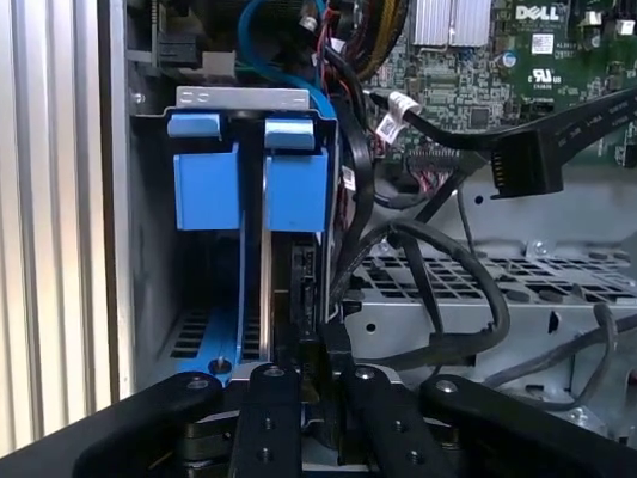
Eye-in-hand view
Side to side, the width of the black connector near (526, 166) is about 14 millimeters.
The black connector near (526, 166) has a depth from the camera of 101 millimeters.
